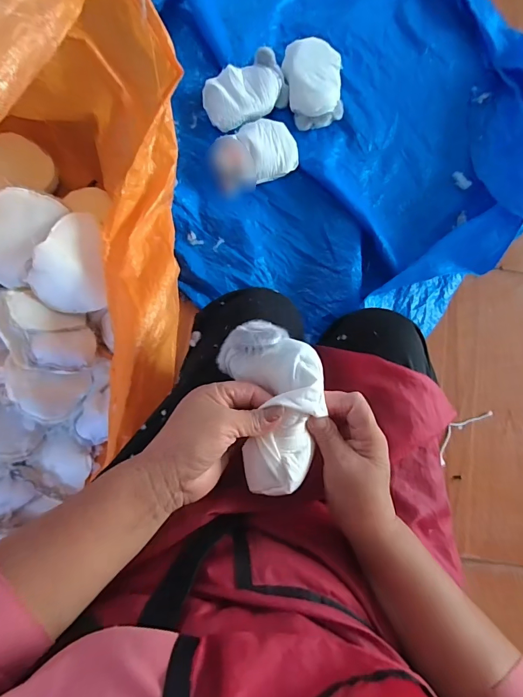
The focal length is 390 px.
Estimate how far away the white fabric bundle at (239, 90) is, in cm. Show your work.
Edge pixels: (204, 110), (282, 72)
Real span ≈ 19.0 cm
Apparent span = sqrt((282 - 204)^2 + (110 - 72)^2) = 87 px
Depth = focal length * real span / apparent span = 390 * 19.0 / 87 = 85.2 cm
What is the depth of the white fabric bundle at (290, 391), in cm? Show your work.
Edge pixels: (254, 320), (296, 490)
Real span ≈ 16.1 cm
Apparent span = sqrt((296 - 254)^2 + (490 - 320)^2) = 175 px
Depth = focal length * real span / apparent span = 390 * 16.1 / 175 = 35.9 cm
